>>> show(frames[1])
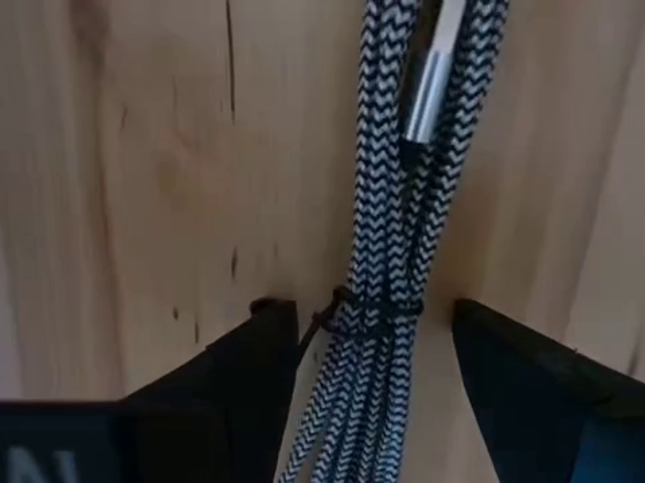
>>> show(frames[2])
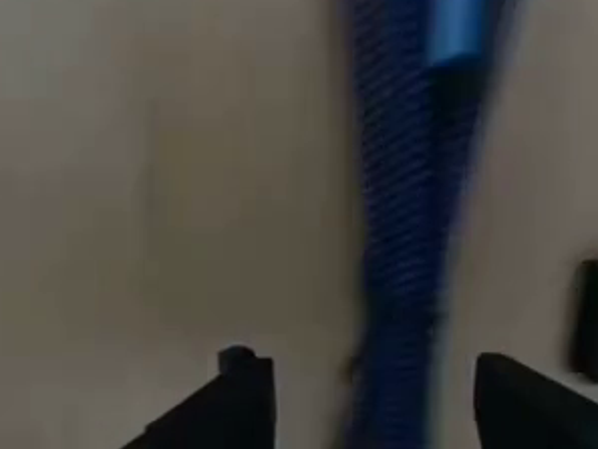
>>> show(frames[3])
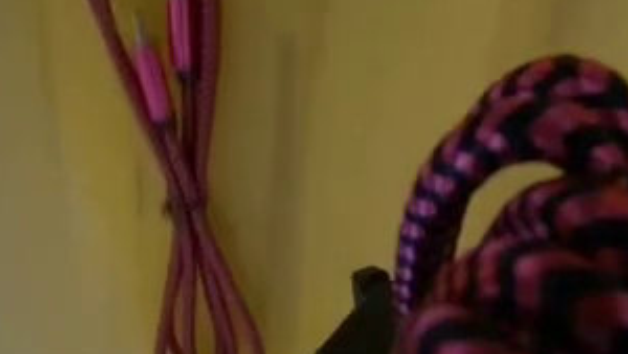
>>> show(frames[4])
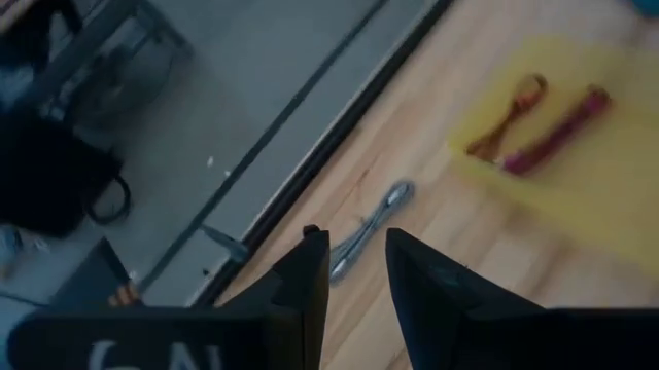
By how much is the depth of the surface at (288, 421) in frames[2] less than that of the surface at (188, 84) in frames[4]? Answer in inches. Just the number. 91.7
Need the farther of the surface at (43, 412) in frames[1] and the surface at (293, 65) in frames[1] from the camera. surface at (293, 65) in frames[1]
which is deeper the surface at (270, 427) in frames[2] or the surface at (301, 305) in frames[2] surface at (301, 305) in frames[2]
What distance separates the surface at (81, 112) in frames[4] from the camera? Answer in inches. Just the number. 103.1
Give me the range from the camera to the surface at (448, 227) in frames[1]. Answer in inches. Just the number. 3.9
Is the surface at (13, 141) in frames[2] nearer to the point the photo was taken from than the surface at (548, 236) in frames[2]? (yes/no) Yes
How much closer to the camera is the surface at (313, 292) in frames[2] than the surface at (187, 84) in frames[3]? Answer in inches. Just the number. 2.0
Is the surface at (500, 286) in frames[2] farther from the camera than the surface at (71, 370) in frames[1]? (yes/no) Yes
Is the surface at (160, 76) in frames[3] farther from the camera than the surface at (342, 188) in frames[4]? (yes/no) No
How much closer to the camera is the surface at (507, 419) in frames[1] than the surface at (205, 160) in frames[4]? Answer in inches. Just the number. 76.6
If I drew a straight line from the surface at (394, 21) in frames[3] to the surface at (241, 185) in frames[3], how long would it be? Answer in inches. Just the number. 2.5
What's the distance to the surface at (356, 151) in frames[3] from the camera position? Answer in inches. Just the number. 7.6
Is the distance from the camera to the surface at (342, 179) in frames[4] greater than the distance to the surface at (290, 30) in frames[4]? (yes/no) No
